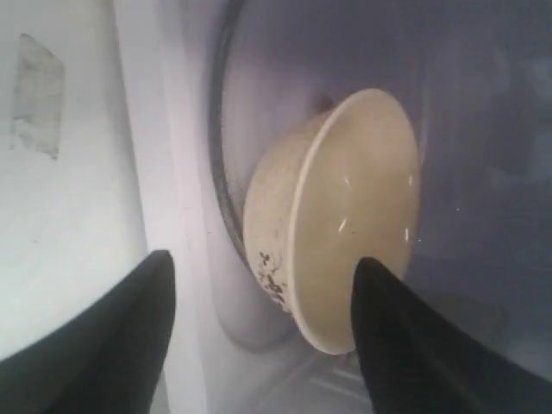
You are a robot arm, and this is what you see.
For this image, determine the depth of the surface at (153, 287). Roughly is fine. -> 10 centimetres
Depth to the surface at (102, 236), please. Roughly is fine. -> 21 centimetres
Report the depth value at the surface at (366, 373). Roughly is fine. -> 11 centimetres
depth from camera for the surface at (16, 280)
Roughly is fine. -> 18 centimetres
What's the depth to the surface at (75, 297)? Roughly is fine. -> 20 centimetres
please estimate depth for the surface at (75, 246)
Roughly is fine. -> 20 centimetres
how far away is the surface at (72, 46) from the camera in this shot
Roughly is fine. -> 20 centimetres
